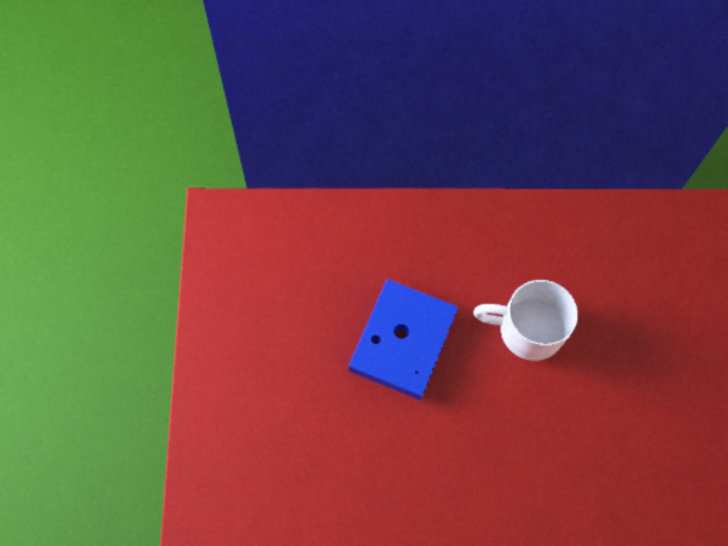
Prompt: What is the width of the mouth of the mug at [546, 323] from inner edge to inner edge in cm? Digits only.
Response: 7.3

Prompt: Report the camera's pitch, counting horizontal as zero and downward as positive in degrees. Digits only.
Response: 68

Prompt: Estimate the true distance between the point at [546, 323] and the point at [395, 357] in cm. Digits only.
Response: 18.3

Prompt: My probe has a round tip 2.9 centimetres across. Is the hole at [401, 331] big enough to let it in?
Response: no

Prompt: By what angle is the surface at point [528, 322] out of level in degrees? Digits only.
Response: 0

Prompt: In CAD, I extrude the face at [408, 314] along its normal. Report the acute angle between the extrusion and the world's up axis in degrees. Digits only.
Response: 0

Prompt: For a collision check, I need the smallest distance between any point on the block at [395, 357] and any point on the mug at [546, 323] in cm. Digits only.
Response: 2.1

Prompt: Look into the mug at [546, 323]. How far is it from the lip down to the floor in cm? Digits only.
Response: 5.7

